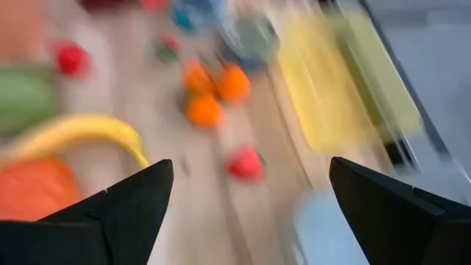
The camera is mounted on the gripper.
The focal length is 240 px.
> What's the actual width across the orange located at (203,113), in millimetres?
43
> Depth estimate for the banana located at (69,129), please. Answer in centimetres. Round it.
26
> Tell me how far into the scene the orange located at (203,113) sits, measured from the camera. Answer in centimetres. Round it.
29
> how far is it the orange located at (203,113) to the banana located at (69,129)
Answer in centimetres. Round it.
15
